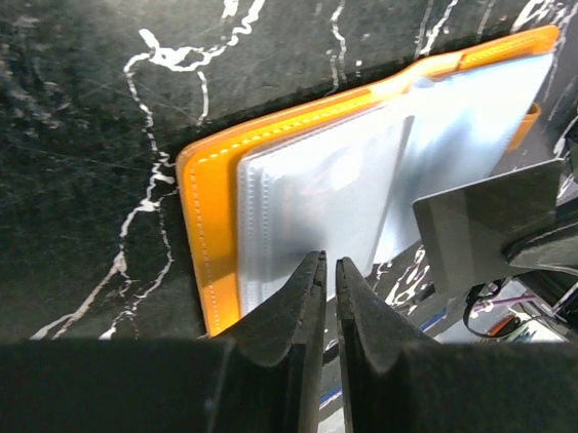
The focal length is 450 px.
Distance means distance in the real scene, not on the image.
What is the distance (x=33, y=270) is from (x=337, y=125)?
0.266 ft

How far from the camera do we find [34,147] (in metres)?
0.087

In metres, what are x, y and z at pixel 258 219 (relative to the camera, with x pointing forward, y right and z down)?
(0.127, -0.008, 0.001)

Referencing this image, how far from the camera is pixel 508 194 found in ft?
0.531

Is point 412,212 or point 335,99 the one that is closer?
point 335,99

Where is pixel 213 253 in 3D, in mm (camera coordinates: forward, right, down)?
(132, -21, 11)

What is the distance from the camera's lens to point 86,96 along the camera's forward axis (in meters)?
0.086

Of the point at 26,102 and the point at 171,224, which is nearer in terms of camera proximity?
the point at 26,102

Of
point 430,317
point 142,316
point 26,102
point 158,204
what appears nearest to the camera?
point 26,102

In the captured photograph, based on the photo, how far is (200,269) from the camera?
0.438ft

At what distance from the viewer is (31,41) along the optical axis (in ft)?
0.247

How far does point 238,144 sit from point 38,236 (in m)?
0.048

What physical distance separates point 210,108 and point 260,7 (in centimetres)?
2.5

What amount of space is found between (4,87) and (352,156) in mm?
86

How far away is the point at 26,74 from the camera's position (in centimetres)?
7.8

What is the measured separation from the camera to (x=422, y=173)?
16.8 centimetres

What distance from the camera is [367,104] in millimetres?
126

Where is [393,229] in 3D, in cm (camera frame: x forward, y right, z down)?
(18.3, 4.4, 0.5)

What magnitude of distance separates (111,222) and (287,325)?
5.1cm

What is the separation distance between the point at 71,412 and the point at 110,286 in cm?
9.7

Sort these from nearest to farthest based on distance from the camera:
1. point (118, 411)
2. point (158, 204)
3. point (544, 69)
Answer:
point (118, 411) → point (158, 204) → point (544, 69)

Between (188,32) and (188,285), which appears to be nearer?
(188,32)

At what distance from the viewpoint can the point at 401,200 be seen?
17.2 centimetres
